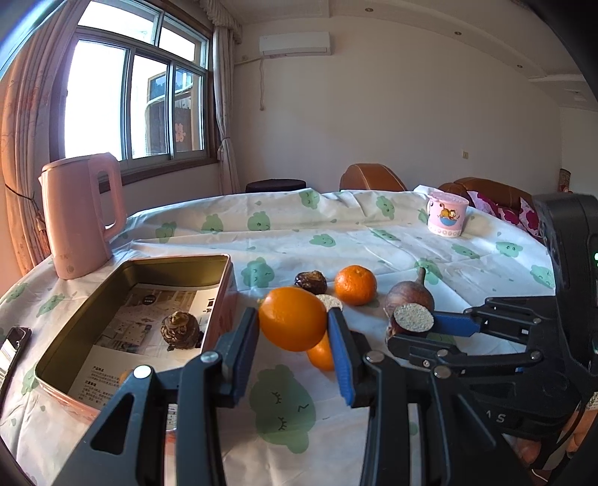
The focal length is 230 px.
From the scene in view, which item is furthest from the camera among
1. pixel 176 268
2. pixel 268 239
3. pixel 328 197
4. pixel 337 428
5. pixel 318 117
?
pixel 318 117

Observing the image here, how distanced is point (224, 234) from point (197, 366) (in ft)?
1.151

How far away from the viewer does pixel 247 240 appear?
39.7cm

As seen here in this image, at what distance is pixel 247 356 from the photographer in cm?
8.9

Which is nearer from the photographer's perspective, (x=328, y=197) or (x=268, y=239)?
(x=268, y=239)

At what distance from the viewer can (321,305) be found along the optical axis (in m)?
0.121

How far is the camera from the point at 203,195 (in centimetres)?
199.6

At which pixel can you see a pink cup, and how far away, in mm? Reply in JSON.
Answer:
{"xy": [447, 217], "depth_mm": 399}

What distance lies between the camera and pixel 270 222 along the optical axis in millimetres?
439

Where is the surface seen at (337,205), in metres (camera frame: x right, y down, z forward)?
(0.094, -0.104, 0.463)

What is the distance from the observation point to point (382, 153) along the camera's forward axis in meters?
2.230

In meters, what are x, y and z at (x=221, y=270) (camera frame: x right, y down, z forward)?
(-0.081, 0.016, 0.253)

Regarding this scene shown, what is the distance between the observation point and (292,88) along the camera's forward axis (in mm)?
2034

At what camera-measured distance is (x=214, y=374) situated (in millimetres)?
71

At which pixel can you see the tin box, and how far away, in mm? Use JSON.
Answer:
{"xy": [220, 287], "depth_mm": 186}

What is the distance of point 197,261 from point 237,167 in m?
2.518

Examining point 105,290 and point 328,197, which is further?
point 328,197

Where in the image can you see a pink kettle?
(80,213)

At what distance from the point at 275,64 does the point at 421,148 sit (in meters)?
1.927

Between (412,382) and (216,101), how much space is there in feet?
8.213
